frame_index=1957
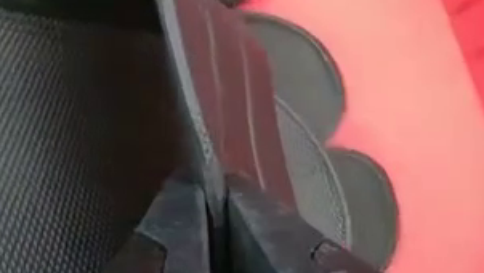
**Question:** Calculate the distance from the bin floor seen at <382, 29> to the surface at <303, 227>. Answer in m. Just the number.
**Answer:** 0.329

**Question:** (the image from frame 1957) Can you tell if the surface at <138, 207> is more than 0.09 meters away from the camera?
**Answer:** Yes.

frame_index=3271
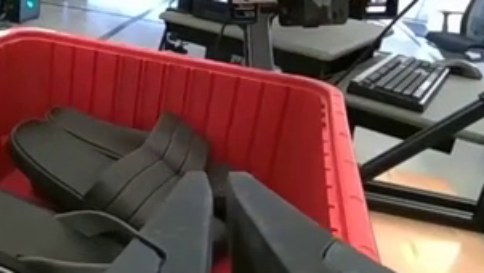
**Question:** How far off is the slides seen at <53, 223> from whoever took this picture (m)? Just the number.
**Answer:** 0.478

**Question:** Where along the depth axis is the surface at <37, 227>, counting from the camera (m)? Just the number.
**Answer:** 0.462

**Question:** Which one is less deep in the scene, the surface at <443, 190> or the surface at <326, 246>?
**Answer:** surface at <326, 246>

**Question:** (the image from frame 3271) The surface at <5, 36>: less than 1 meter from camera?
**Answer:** Yes.

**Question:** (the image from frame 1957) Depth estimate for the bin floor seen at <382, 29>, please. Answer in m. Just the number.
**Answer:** 0.384

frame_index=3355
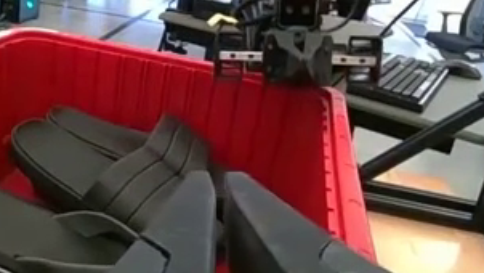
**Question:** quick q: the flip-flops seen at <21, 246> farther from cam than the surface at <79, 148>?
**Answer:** No.

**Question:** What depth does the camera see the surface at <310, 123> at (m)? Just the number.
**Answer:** 0.632

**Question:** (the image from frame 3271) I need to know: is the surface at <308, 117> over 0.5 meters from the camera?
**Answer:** Yes.

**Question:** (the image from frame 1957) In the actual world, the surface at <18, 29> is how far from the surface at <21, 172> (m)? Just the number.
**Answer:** 0.040

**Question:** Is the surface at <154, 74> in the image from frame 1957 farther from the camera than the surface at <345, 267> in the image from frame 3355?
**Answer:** Yes.

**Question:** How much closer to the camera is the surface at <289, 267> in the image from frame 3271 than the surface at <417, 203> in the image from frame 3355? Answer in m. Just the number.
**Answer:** 0.814

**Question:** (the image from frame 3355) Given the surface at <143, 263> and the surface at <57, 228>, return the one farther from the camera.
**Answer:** surface at <57, 228>

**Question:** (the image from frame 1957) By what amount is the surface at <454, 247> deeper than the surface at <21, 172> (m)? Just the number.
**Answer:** 0.242

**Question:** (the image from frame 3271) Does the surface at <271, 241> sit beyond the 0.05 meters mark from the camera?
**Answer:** Yes.

